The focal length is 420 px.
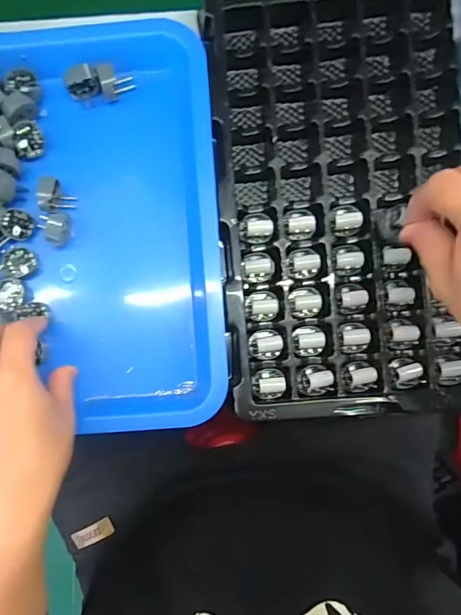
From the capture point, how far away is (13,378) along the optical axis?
26.3 cm

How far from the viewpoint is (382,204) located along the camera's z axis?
376mm

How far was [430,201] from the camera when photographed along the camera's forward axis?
0.30 metres

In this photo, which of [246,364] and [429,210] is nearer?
[429,210]

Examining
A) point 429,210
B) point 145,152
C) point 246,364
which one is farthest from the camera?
point 145,152

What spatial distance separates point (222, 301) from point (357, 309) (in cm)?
11.3

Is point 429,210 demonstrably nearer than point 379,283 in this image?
Yes

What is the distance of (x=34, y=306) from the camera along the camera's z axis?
1.138 ft

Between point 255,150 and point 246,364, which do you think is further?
point 255,150

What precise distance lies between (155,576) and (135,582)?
0.060 feet

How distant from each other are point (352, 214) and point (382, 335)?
0.10 meters

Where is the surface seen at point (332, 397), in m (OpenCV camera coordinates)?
(0.080, 0.076, 0.358)

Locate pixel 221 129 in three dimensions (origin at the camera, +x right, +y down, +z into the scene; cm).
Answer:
(-1.1, -14.2, 36.0)

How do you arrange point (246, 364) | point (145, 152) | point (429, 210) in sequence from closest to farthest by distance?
point (429, 210), point (246, 364), point (145, 152)

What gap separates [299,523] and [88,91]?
0.45 m

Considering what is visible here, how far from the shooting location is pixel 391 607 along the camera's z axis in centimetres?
28.3

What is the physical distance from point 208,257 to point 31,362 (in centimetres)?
16.1

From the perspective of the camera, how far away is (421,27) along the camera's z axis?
41.7 centimetres

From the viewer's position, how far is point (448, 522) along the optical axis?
106.9 centimetres

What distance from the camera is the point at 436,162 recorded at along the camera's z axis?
38.9cm

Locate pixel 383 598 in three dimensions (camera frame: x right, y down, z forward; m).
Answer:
(0.104, 0.204, 0.295)

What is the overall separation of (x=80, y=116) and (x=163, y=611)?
39.9cm

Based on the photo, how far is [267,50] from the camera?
37.4 cm
